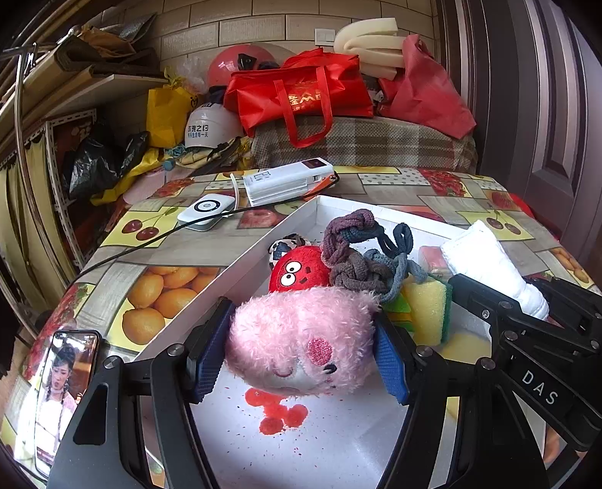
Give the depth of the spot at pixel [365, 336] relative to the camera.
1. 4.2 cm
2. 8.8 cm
2

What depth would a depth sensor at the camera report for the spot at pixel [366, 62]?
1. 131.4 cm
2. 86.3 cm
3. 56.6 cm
3

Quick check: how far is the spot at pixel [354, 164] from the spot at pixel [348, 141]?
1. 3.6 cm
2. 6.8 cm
2

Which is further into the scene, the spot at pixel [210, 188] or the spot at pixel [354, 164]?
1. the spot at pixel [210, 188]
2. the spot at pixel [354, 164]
2

